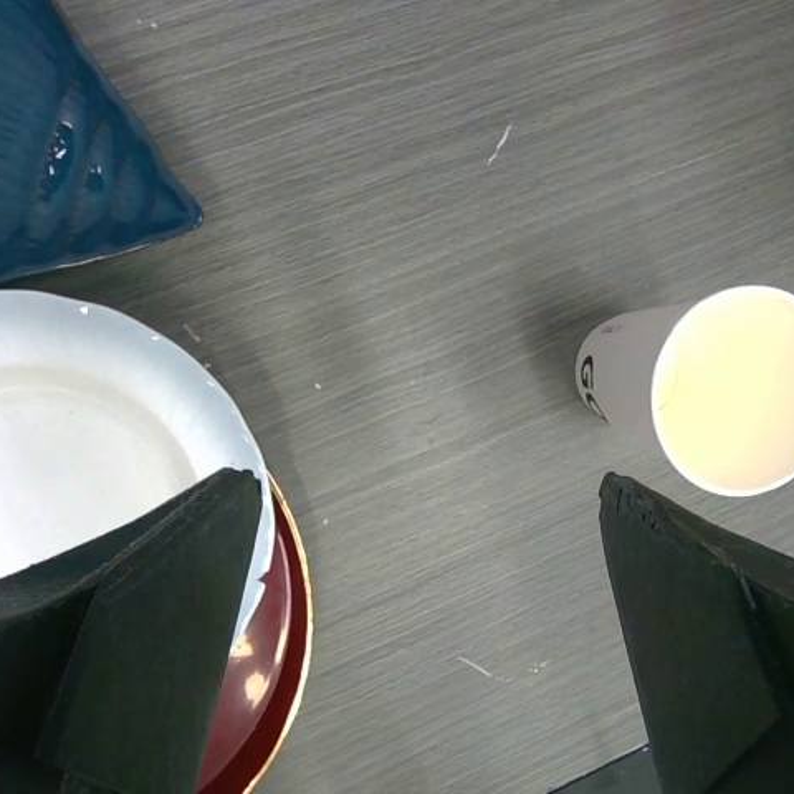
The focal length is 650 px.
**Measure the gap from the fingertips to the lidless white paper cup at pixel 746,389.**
~22.1 cm.

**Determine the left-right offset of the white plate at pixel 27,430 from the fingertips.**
Left by 18.9 cm.

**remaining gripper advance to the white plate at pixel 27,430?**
~10.1 cm.

